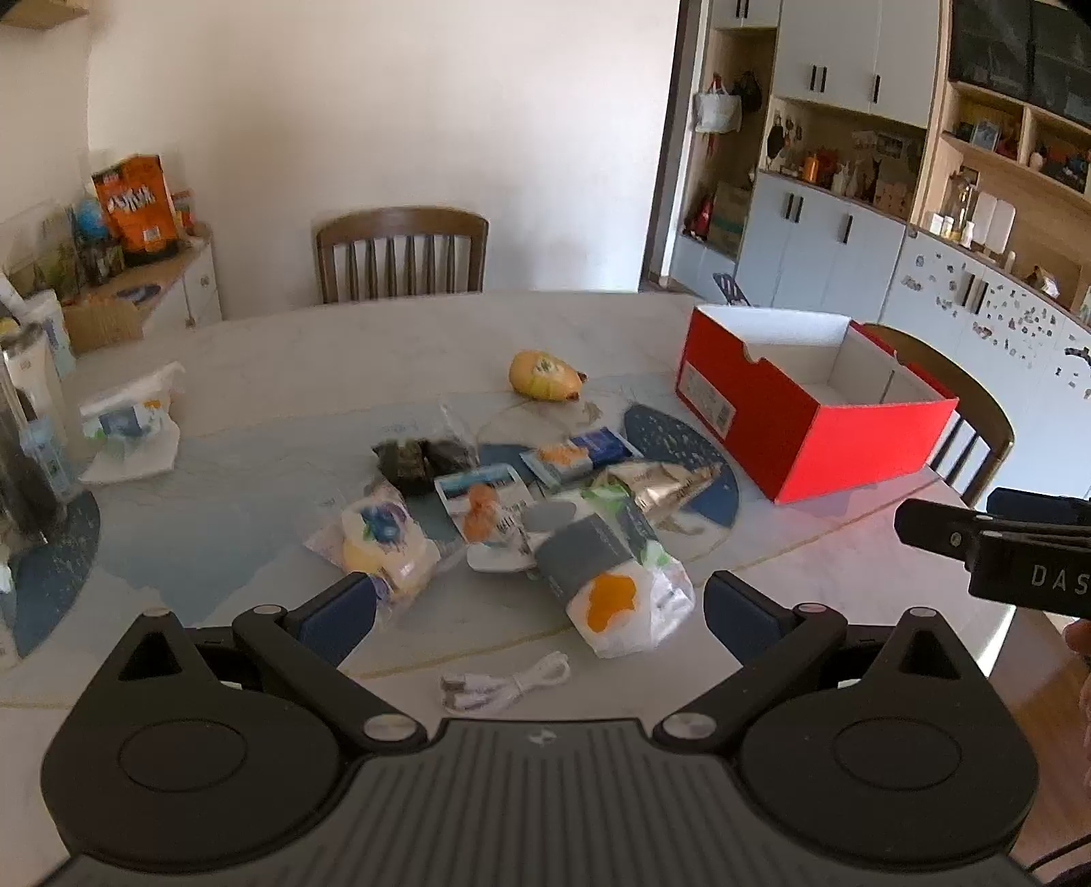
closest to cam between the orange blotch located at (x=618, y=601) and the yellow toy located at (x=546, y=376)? the orange blotch
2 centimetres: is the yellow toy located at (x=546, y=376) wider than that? yes
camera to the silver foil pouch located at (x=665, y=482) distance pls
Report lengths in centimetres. approximately 37.5 centimetres
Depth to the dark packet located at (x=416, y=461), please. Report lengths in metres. approximately 0.394 metres
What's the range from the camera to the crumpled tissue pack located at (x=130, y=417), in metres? approximately 0.378 metres
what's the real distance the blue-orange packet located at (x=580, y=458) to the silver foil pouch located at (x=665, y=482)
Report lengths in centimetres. approximately 8.9 centimetres
